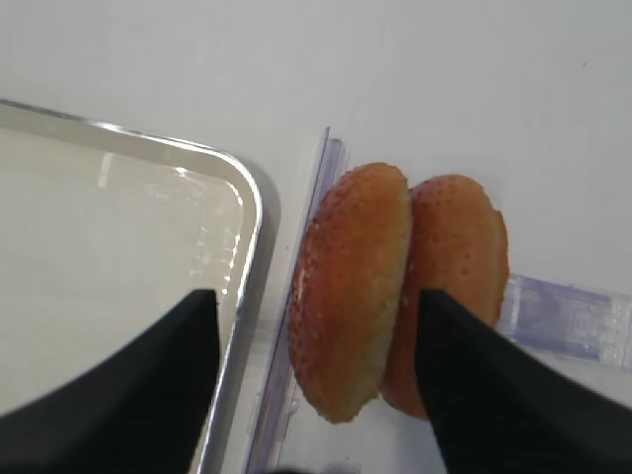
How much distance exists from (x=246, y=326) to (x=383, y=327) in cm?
11.8

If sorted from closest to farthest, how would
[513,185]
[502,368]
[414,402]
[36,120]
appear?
[502,368] < [414,402] < [36,120] < [513,185]

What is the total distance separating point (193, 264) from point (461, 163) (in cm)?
14.4

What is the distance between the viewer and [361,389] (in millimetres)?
144

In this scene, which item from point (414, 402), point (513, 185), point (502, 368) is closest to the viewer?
point (502, 368)

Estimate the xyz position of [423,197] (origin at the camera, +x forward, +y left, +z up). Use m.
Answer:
(0.176, -0.038, 0.009)

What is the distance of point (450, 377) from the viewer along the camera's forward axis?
0.296 ft

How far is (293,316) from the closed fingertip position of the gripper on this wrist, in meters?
0.05

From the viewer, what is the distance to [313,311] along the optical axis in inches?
5.89

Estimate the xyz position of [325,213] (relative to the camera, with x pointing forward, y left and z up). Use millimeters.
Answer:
(168, -2, 3)

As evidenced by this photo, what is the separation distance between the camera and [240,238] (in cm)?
23.9

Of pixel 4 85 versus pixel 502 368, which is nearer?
pixel 502 368

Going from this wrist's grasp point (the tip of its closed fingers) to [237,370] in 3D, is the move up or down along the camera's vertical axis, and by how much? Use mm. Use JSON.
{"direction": "down", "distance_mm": 49}

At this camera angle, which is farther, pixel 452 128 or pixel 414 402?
pixel 452 128

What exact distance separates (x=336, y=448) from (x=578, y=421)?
0.20 metres

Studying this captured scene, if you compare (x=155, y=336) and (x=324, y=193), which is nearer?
(x=155, y=336)

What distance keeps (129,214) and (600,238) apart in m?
0.24

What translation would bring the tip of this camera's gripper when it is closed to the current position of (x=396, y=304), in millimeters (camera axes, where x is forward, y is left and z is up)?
(17, -23, 1)

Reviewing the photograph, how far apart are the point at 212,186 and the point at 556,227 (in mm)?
175

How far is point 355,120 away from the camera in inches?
9.71

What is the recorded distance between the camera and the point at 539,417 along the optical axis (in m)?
0.07

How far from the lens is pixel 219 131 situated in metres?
0.24

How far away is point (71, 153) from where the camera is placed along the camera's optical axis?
238mm

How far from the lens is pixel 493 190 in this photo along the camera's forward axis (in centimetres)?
24.6

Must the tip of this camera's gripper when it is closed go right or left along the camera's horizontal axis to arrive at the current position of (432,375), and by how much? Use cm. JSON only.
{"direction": "right", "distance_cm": 2.4}

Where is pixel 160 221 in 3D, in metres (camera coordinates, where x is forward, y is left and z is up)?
(0.238, 0.078, 0.000)

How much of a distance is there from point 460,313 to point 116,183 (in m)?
0.19
